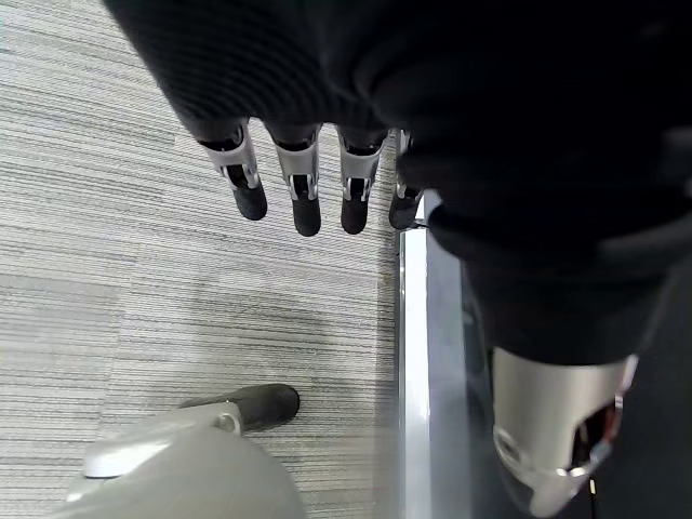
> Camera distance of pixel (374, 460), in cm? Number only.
54.7
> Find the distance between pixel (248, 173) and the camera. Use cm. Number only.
14.0
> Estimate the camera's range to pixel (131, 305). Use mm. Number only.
498
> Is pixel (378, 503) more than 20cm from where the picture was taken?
Yes
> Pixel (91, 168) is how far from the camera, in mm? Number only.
526
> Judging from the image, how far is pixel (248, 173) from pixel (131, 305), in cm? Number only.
46.4
